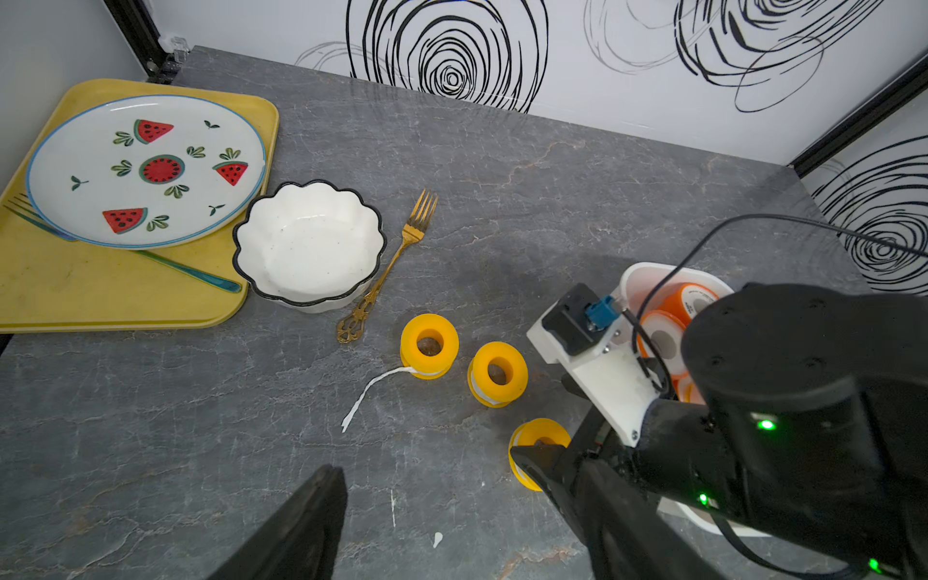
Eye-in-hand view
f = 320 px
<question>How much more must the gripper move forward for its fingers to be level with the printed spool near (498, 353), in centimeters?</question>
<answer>About 20.7cm along the axis.</answer>
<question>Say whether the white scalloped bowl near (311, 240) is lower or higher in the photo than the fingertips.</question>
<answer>The white scalloped bowl near (311, 240) is higher in the photo.</answer>
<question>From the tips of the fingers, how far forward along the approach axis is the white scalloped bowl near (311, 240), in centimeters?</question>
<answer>The white scalloped bowl near (311, 240): 28.4cm.</answer>
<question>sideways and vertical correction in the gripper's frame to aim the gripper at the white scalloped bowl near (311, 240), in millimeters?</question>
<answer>Shift 167mm to the left and 26mm down.</answer>
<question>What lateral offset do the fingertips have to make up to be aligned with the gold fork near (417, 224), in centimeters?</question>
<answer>Probably 5.5cm to the left.</answer>
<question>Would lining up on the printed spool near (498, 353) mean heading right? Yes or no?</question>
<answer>yes</answer>
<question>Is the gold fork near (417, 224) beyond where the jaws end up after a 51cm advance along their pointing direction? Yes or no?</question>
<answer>no</answer>
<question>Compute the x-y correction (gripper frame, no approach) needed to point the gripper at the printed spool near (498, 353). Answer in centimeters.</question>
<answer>Shift 3.8cm to the right and 11.4cm down.</answer>
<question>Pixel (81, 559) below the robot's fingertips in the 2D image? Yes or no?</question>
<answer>Yes.</answer>
